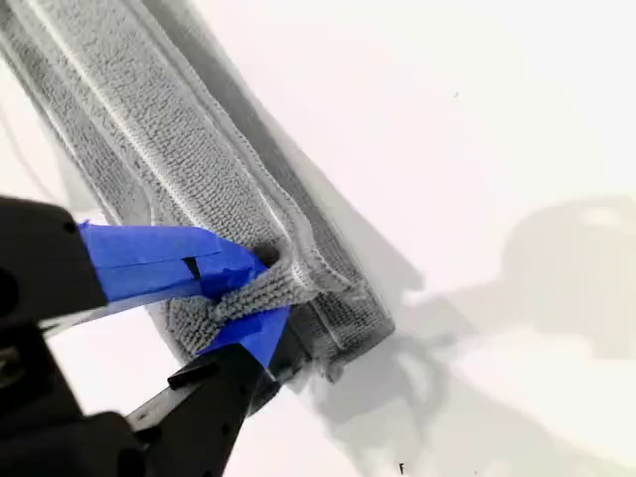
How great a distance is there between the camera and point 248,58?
0.18 meters

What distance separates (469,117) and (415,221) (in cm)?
4.1

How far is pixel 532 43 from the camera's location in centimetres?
14.9

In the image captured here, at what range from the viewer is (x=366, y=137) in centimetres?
17.3

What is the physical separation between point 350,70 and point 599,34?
0.08 m

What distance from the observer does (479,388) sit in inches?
6.92

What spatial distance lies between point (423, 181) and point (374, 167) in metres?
0.02

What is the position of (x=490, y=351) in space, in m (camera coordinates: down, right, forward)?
(0.043, 0.064, 0.171)

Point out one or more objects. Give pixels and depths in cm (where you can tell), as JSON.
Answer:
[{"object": "towel", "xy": [170, 149]}, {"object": "worktop", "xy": [477, 119], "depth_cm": 15.8}]

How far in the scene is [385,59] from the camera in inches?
6.53

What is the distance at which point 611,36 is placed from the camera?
140 mm

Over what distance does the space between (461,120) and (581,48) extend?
0.04 m

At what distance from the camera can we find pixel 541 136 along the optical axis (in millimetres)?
151

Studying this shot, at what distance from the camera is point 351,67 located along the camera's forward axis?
17.1 centimetres

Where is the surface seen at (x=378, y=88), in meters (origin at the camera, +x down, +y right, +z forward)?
(-0.056, 0.021, 0.170)
